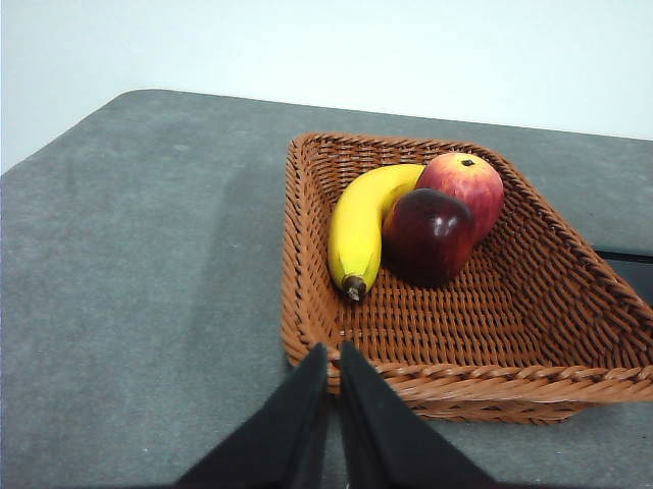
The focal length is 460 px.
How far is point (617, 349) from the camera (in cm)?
24.6
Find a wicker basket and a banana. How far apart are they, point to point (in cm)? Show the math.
Wicker basket: pixel (538, 336), depth ≈ 29.6 cm
Banana: pixel (368, 198), depth ≈ 34.9 cm
Difference across the image ≈ 14.0 cm
Depth difference = 34.9 − 29.6 = 5.3 cm
Straight-line distance = √(difference across the image² + depth difference²) = √(14.0² + 5.3²) = 15.0 cm
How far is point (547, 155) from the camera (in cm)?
62.4
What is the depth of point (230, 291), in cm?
32.3
